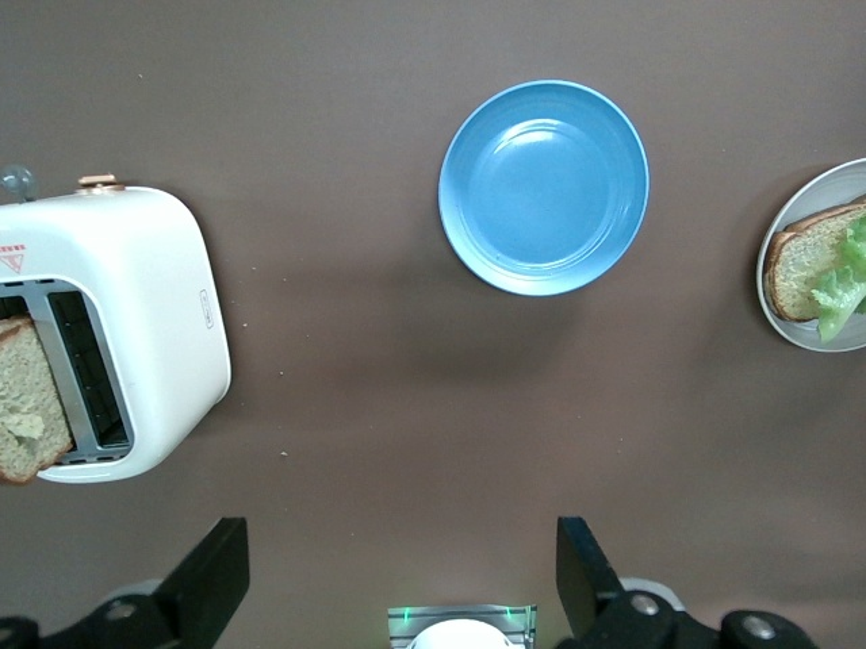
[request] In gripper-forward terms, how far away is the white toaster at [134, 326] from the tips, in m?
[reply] The white toaster at [134, 326]: 0.230 m.
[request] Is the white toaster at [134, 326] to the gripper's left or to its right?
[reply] Left, judging by the image.
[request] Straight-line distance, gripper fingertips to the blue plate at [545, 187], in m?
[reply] 0.417 m from the fingertips.
